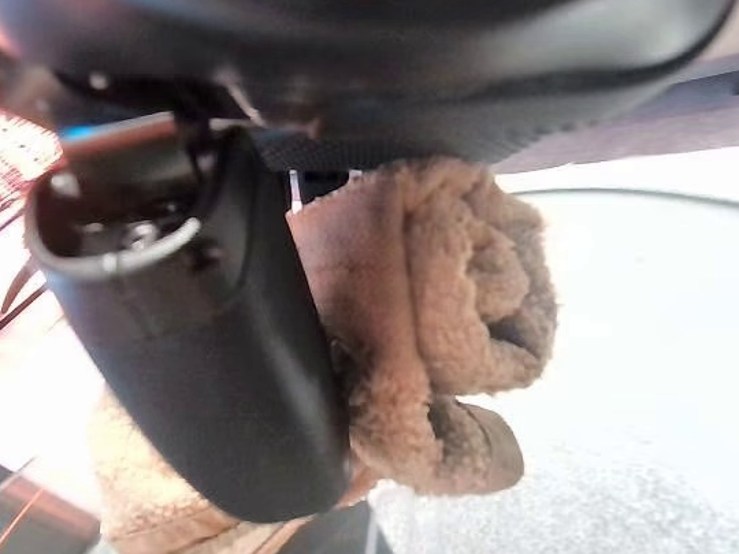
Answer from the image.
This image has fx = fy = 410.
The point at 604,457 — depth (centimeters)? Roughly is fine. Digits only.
43
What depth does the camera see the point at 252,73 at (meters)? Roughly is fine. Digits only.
0.05
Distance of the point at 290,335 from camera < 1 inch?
Nope
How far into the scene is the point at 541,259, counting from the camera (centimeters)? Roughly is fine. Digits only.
8
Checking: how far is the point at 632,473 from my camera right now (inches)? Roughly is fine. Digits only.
16
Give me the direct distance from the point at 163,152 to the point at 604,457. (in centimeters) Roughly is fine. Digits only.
50
